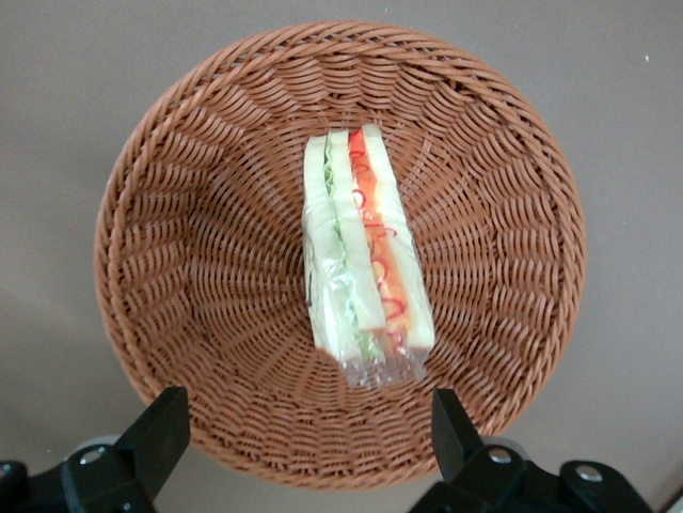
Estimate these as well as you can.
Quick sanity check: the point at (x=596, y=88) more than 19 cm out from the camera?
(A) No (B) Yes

B

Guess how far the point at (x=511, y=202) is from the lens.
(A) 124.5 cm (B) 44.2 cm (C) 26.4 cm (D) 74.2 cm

C

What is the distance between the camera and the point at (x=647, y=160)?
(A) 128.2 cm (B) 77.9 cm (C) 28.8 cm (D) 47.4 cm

C

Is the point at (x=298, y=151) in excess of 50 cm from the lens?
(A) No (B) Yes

A

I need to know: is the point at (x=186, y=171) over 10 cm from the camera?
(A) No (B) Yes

B

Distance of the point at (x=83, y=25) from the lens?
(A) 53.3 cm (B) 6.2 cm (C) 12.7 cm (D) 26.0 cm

D

